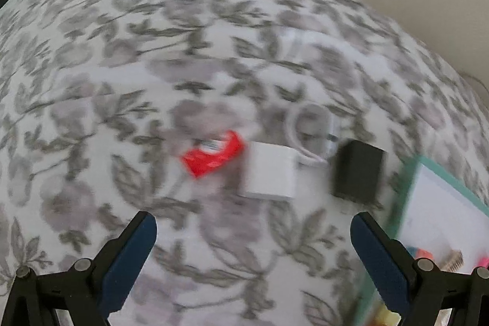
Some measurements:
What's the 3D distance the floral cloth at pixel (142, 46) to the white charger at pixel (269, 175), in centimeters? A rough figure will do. approximately 21 centimeters
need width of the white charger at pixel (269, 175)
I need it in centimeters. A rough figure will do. approximately 4 centimeters
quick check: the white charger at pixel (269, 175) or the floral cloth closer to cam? the white charger
